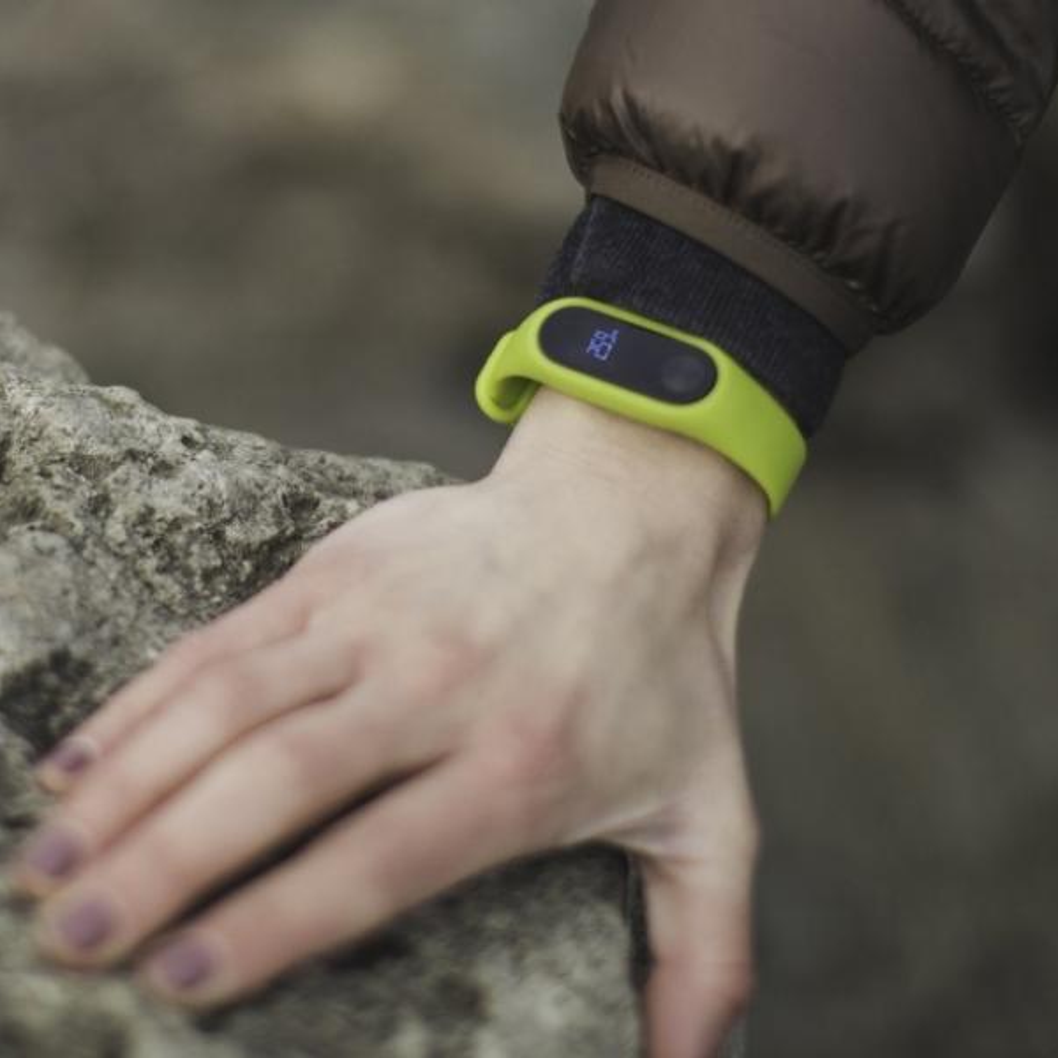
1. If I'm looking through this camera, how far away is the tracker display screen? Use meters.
0.387 meters
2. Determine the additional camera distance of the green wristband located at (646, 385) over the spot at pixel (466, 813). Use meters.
0.051 meters
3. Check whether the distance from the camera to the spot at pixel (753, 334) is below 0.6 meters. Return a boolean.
true
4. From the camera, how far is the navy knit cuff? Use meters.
0.388 meters
